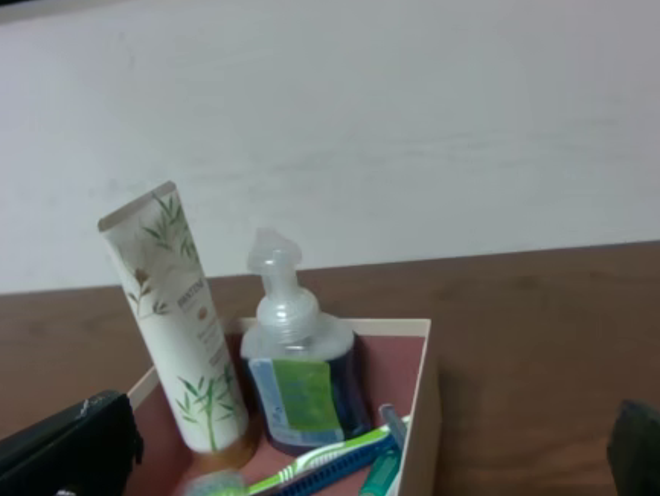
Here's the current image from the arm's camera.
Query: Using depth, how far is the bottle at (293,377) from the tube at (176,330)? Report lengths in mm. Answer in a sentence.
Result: The bottle at (293,377) and the tube at (176,330) sit about 81 millimetres from each other.
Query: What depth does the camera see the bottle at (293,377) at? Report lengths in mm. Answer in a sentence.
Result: The scene depth at the bottle at (293,377) is 330 millimetres.
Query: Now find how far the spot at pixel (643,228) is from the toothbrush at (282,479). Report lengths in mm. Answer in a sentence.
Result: The toothbrush at (282,479) and the spot at pixel (643,228) are 509 millimetres apart.
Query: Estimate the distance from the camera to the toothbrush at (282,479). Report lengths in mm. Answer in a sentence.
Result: The toothbrush at (282,479) has a depth from the camera of 314 millimetres.
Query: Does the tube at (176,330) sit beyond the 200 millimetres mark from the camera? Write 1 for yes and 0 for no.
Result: 1
